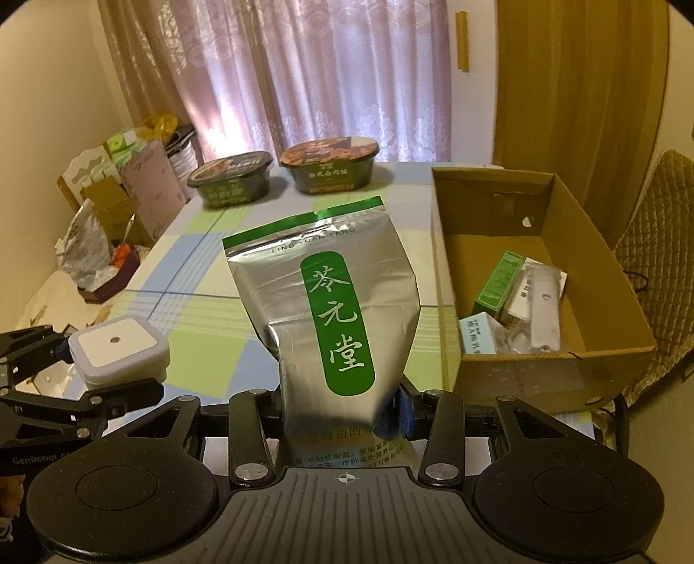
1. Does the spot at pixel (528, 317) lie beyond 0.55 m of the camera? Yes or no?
No
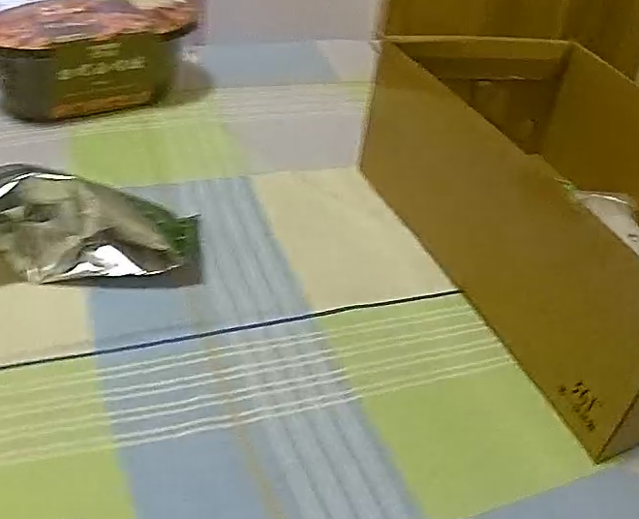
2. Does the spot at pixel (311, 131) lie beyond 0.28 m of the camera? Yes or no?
Yes
